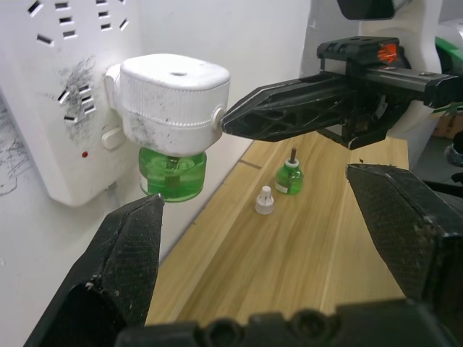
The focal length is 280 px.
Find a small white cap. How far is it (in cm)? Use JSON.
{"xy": [265, 200], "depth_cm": 40.6}
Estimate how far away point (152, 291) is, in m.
0.082
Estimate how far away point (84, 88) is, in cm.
15.4
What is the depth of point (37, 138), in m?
0.147
